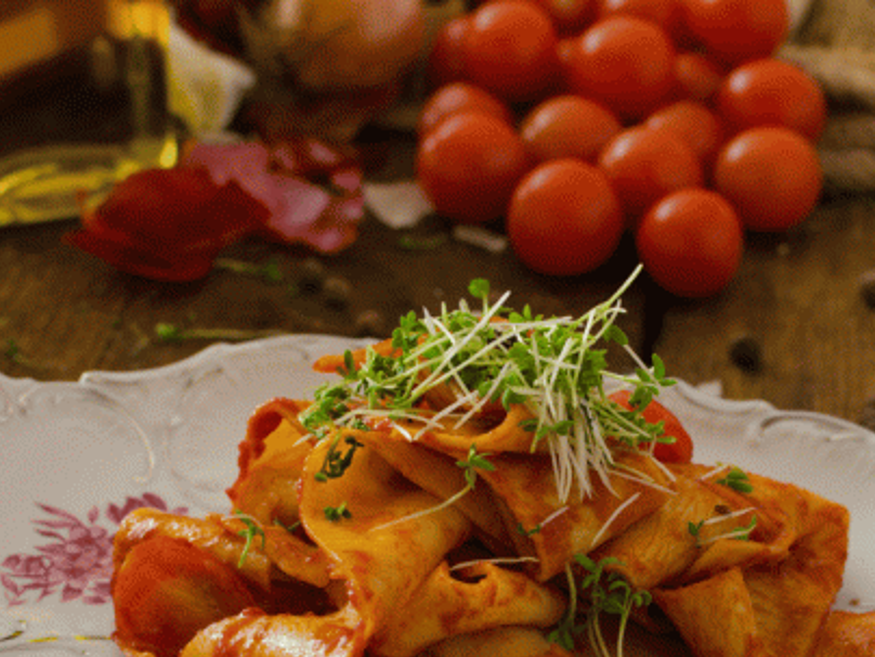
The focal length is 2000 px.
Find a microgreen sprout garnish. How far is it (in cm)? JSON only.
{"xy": [505, 374], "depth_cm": 41.8}
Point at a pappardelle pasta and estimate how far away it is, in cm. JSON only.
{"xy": [516, 573], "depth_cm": 41.6}
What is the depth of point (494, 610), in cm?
40.5
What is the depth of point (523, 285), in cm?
66.0
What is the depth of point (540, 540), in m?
0.41
